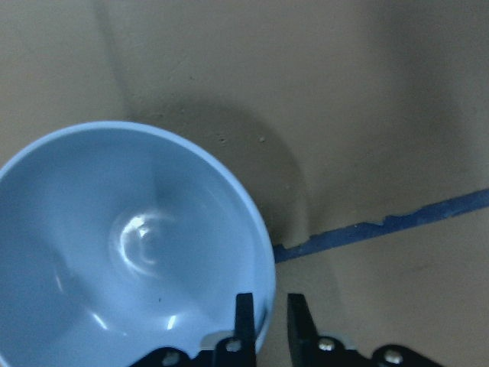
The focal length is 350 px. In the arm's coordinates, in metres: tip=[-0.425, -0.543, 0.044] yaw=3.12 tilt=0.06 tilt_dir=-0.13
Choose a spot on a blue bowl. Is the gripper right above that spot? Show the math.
Blue bowl: at (129, 252)
Going straight down, the gripper lands at: (273, 311)
Offset right in the image ≈ -0.080 m
Offset up in the image ≈ 0.016 m
Image right, in the arm's axes = (cos(yaw), sin(yaw)) = (cos(3.12), sin(3.12)) = (-1.000, 0.022)
Image up, in the arm's axes = (-sin(yaw), cos(yaw)) = (-0.022, -1.000)
Move = offset right × image right + offset up × image up = -0.080 × (-1.000, 0.022) + 0.016 × (-0.022, -1.000) = (0.080, -0.018) m
New position = tip + move = (-0.425, -0.543) + (0.080, -0.018) = (-0.345, -0.561) m
Distance to move = √(0.080² + (-0.018)²) = 0.082 m
Lined up (within 0.02 m)? 0.082 ≥ 0.02, so no
